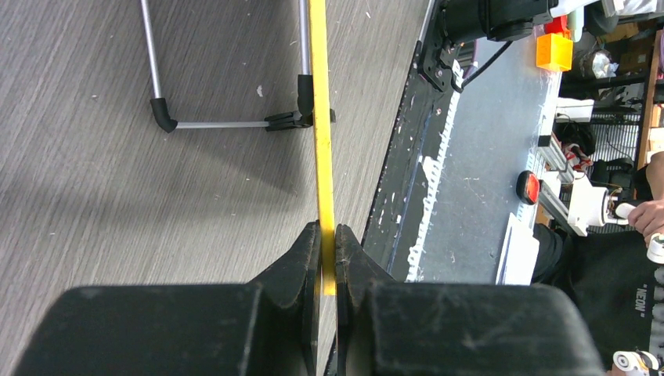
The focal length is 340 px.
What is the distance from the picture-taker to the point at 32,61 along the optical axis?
210 mm

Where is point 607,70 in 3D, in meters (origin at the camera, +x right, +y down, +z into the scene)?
(2.267, -0.988, 2.751)

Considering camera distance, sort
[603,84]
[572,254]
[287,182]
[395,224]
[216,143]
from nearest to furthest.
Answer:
[216,143] → [287,182] → [395,224] → [572,254] → [603,84]

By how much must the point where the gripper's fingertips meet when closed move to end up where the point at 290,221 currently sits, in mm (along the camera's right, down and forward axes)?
(-40, 14, 200)

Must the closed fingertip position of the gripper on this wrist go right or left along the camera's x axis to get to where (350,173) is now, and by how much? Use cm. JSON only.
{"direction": "right", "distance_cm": 2.5}

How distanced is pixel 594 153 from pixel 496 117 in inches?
139.39

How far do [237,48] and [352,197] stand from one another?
204mm

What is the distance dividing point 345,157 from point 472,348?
0.37 metres

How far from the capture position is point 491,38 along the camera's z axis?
1.483 ft

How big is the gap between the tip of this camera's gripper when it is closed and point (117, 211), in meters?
0.18

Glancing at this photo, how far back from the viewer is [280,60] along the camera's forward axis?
1.079ft

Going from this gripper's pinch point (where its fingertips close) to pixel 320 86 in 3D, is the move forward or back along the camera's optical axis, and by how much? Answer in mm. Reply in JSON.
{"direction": "back", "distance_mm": 21}

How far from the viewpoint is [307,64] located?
350mm

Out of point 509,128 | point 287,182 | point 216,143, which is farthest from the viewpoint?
point 509,128

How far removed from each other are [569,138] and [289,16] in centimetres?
403.4

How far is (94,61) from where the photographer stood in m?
0.23

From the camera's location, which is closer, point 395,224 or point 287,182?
point 287,182

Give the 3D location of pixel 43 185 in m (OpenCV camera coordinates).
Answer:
(-0.187, -0.003, 0.217)

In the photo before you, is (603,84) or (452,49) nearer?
(452,49)

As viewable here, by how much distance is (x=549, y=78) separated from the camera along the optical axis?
0.84 metres

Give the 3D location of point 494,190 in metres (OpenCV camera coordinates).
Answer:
(0.322, 0.001, 0.666)

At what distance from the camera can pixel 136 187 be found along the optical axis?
253 millimetres

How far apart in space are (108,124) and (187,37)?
0.09m

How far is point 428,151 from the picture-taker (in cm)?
50.5

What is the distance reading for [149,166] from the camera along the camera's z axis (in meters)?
0.26

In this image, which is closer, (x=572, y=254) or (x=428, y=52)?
(x=428, y=52)

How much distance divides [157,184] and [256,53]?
0.480 ft
